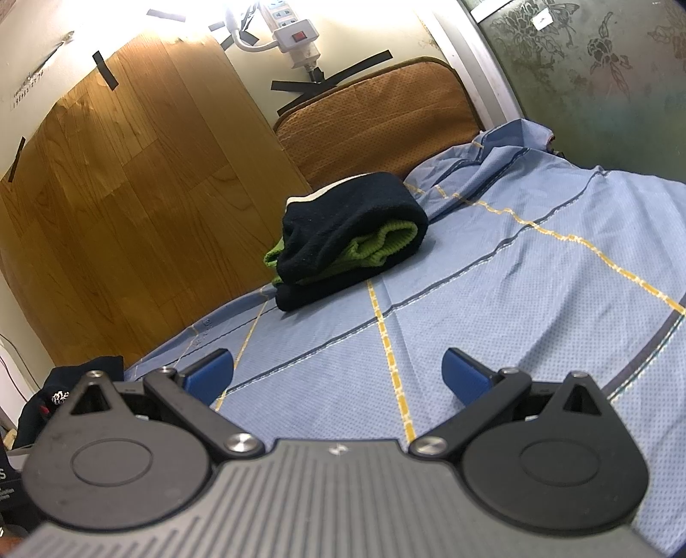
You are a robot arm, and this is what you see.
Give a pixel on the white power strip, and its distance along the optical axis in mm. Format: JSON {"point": [296, 34], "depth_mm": 358}
